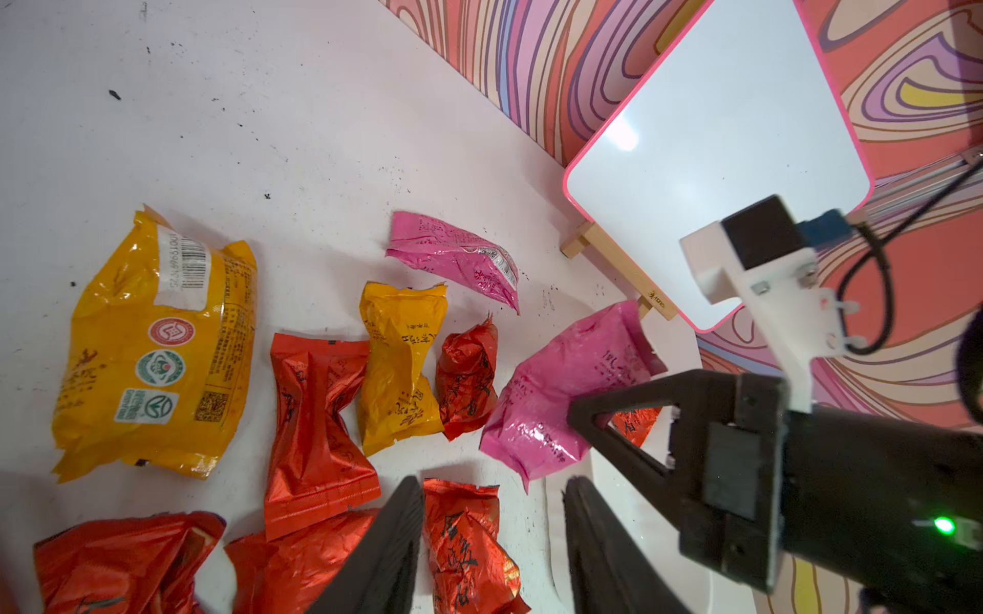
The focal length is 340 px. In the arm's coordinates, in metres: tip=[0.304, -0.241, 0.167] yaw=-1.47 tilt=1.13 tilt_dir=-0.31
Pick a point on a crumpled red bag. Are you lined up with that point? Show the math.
Crumpled red bag: at (467, 548)
Where the gripper would land if lowered straight down: (334, 501)
Gap right in the image ≈ 0.079 m
Gap up in the image ≈ -0.023 m
Image right, in the arm's axes = (cos(yaw), sin(yaw)) = (cos(-1.47), sin(-1.47)) = (0.101, -0.995)
Image up, in the arm's axes = (-sin(yaw), cos(yaw)) = (0.995, 0.101)
Move = gap right × image right + gap up × image up = 0.079 × (0.101, -0.995) + (-0.023) × (0.995, 0.101) = (-0.015, -0.081) m
New position = tip + move = (0.304, -0.241) + (-0.015, -0.081) = (0.289, -0.322) m
Distance to move = √((-0.015)² + (-0.081)²) = 0.082 m
Lined up (within 0.02 m)? 0.082 ≥ 0.02, so no
